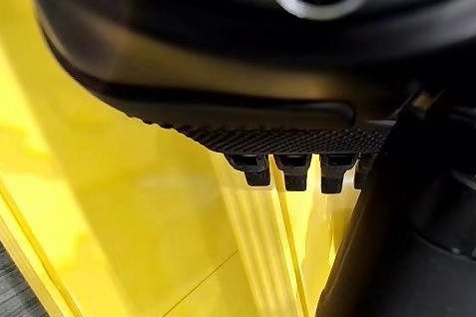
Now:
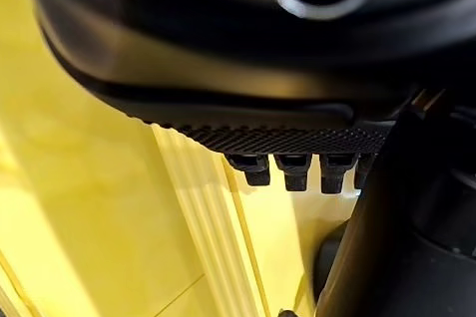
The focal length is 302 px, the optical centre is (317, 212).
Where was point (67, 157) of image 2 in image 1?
[95, 141]
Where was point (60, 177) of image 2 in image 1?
[89, 162]
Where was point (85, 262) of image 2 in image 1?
[114, 247]
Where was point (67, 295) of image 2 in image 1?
[98, 279]
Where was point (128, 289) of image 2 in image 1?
[154, 274]
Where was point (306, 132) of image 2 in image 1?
on the gripper
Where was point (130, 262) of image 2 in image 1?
[156, 247]
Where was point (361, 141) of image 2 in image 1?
on the gripper
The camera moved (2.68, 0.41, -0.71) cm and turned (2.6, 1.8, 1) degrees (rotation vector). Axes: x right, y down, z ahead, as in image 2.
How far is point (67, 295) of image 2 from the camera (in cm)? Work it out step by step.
In image 1: (98, 279)
Lens distortion: small
Without the rotation = (98, 279) rotated by (-2.6, -1.8, -1) degrees = (82, 299)
Shift in x = 82 − 67 = 15 px
Pixels from centre = 82 − 317 = -235 px
Depth = (focal length × move right − pixels from centre × move ahead) ÷ shift = (302 × 2.68 − (-235) × (-0.71)) ÷ 15 = (809.36 − 166.85) ÷ 15 = 642.51 ÷ 15 = 42.8 cm
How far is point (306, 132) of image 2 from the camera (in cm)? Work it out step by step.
In image 1: it moves with the camera, so can't triangulate
Depth ≈ 7.6 cm
